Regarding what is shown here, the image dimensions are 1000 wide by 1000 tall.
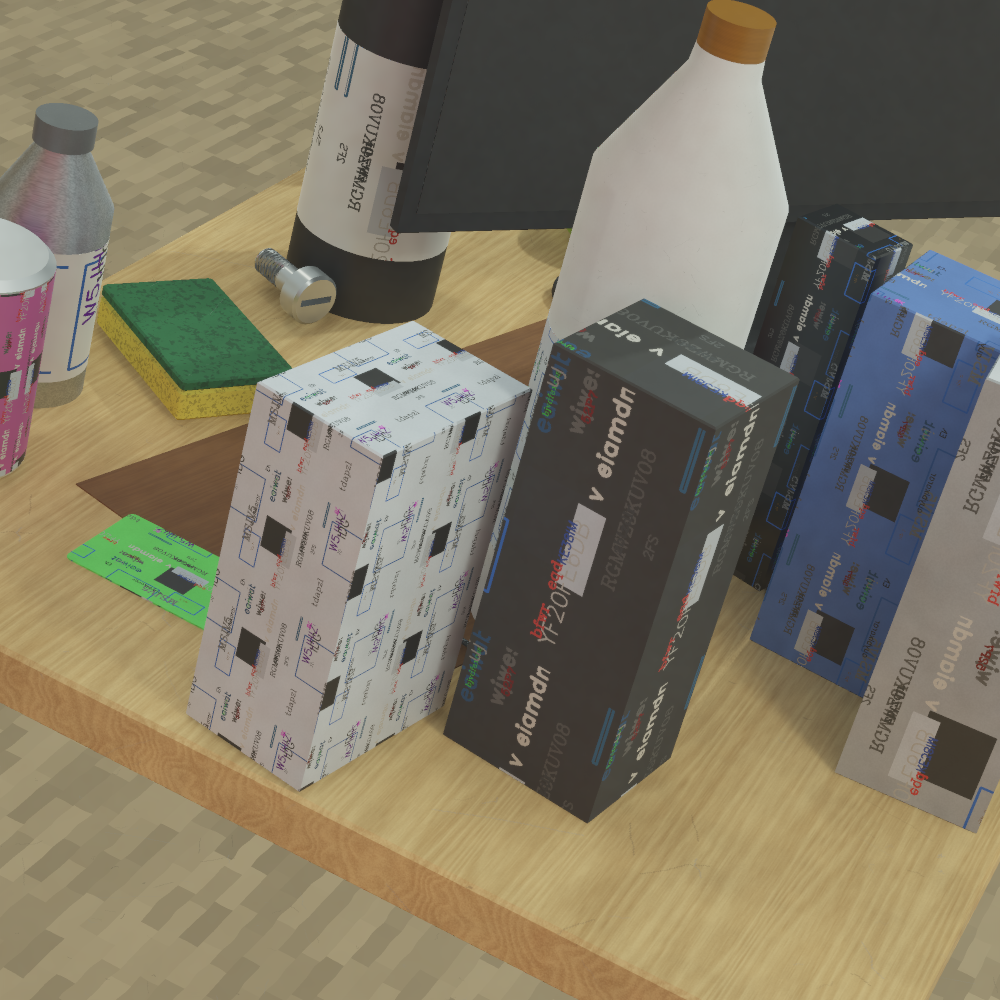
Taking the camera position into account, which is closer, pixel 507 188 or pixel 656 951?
pixel 656 951

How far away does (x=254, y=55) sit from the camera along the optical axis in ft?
13.823

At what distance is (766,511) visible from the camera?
125.9cm

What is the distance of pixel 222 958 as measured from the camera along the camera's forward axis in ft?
7.704

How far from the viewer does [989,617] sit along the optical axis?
109.6 centimetres

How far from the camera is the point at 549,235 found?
1.583m

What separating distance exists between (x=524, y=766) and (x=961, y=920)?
0.199m

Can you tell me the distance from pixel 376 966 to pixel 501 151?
1236 mm

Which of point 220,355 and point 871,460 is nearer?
point 871,460

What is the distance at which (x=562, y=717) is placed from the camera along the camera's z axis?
106.9 cm

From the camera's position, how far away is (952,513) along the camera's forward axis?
108.2 cm

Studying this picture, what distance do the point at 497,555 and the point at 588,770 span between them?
9.9 cm

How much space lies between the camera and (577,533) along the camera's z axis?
1034 millimetres

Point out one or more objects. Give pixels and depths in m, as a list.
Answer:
- sponge (189, 345): 1.302 m
- bolt (298, 286): 1.388 m

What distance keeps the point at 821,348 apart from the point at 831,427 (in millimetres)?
55

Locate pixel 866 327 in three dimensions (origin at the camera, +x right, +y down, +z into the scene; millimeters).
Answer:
(166, -78, 1146)

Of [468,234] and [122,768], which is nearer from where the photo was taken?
[468,234]

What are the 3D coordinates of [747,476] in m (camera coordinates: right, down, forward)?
(0.102, -0.010, 1.039)
